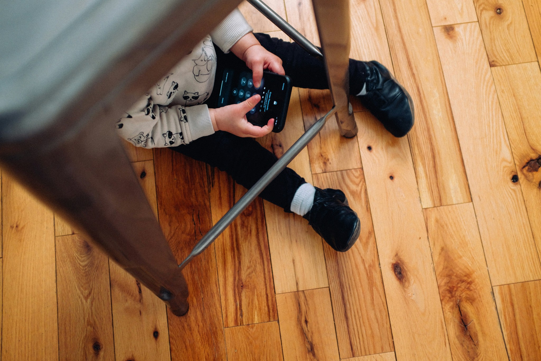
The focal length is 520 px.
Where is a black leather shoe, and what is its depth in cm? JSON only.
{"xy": [387, 99], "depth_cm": 72.7}
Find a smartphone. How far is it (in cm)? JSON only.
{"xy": [267, 92], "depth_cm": 64.6}
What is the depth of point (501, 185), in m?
0.742
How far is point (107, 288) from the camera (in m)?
0.717
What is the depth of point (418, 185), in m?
0.744
